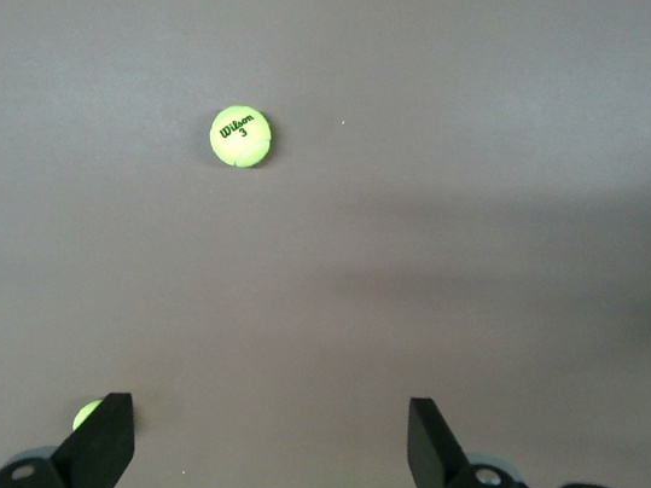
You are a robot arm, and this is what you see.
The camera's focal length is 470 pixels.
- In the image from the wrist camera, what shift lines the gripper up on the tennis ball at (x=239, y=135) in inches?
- Left: 2.2in / up: 6.0in
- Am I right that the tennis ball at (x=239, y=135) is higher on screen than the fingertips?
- Yes
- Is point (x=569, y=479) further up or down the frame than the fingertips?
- Down
